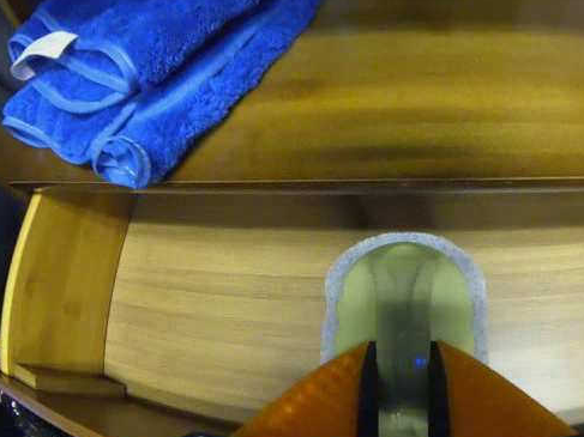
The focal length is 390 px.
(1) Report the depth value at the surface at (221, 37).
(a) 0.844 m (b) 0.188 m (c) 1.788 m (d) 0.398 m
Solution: (b)
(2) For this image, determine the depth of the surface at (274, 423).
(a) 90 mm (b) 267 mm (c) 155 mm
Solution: (a)
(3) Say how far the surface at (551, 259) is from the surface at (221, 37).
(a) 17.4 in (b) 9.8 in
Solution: (b)
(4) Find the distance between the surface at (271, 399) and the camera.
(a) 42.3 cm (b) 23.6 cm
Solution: (b)
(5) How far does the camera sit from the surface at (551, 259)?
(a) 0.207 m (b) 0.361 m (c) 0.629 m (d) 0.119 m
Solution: (a)
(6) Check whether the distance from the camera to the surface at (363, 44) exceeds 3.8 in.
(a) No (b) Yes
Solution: (b)
